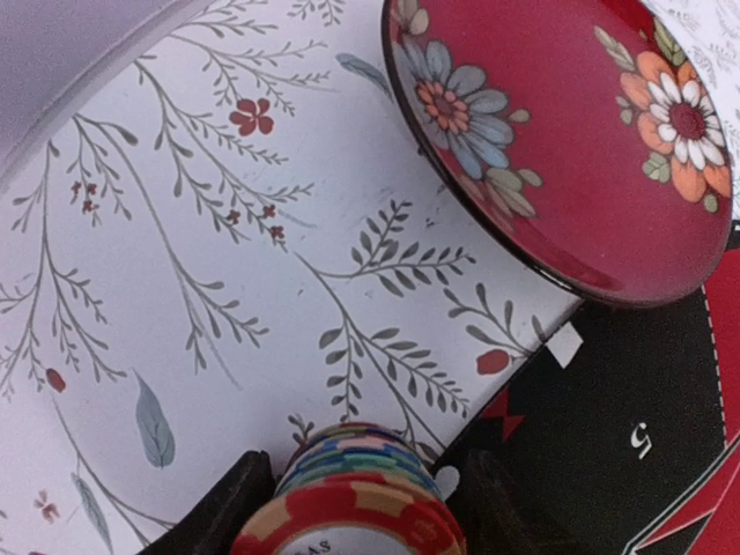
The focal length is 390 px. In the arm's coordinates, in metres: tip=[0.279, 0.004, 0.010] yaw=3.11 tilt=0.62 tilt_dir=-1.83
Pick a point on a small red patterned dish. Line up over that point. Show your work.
Small red patterned dish: pixel (563, 115)
Where the gripper would land: (368, 471)
Error right in the image ~ 0.069 m
Error up in the image ~ 0.108 m
Image right, in the arm's axes = (cos(yaw), sin(yaw)) = (cos(3.11), sin(3.11)) = (-1.000, 0.032)
Image up, in the arm's axes = (-sin(yaw), cos(yaw)) = (-0.032, -1.000)
Move = error right * image right + error up * image up = 0.069 * (-1.000, 0.032) + 0.108 * (-0.032, -1.000) = (-0.072, -0.106) m
Goal = tip + move = (0.279, 0.004) + (-0.072, -0.106) = (0.207, -0.102) m
Distance to move = sqrt((-0.072)**2 + (-0.106)**2) = 0.128 m
Lined up before moving (within 0.02 m)? 0.128 >= 0.02, so no
